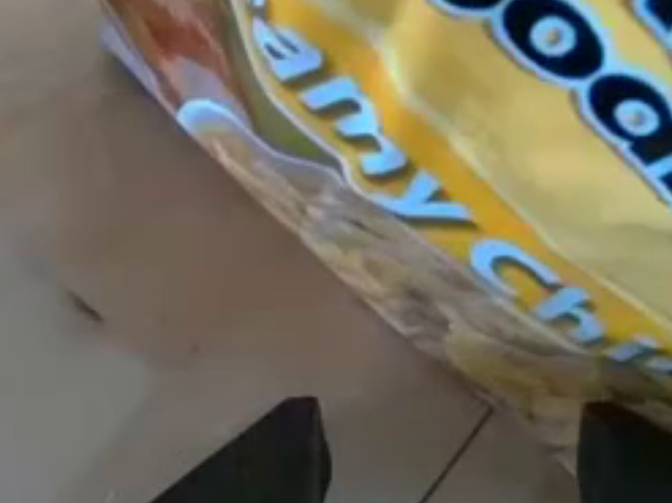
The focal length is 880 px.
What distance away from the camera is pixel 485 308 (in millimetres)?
97

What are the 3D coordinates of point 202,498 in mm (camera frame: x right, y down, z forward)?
(-12, 22, 77)

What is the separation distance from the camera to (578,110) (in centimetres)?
6.3

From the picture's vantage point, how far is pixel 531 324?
9.3 centimetres

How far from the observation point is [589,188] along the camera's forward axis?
6.9 cm

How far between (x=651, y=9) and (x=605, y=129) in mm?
12

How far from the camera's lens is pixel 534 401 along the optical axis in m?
0.112

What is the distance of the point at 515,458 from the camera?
0.124 meters

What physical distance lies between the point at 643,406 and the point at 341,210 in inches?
1.59

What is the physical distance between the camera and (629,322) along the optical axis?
3.12 inches

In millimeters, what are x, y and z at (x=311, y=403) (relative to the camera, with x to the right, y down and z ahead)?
(-3, 18, 102)

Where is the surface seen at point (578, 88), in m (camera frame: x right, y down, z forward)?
(0.017, -0.011, 0.061)

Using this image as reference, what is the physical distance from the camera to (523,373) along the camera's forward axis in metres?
0.106

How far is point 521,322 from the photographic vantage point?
9.4cm
